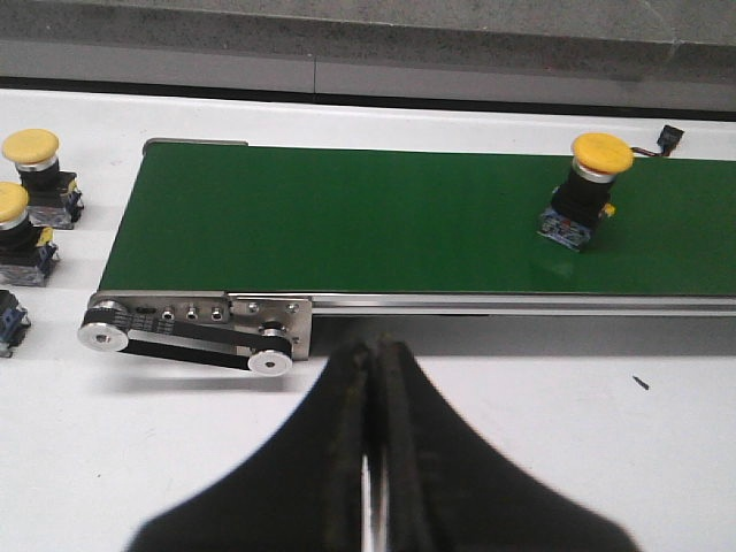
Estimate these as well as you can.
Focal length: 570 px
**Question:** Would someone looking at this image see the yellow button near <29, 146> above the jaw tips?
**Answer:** Yes.

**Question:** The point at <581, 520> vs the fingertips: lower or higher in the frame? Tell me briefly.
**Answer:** The point at <581, 520> is lower in the frame.

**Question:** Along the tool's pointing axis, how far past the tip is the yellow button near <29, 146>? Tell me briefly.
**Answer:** Around 32.1 centimetres to go.

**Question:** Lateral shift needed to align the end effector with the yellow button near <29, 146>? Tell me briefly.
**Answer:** Close to 24.1 centimetres left.

